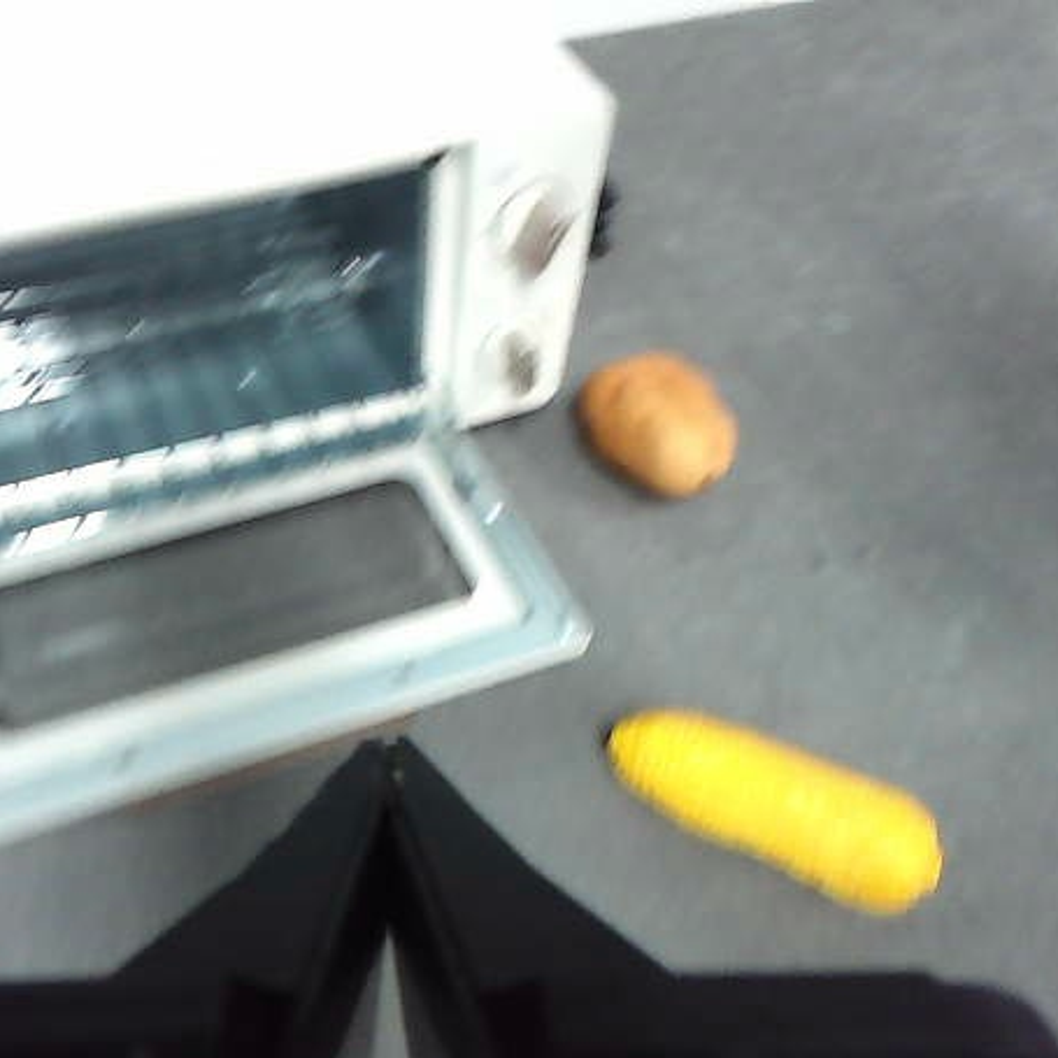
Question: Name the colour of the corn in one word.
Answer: Yellow

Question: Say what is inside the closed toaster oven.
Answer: The oven's door is open, not closed.

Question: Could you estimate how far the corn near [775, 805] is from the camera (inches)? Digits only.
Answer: 17.0

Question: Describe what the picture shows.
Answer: A black gripper points towards a white toaster oven with its door open on a grey surface, with a potato and an ear of corn to the right of it.

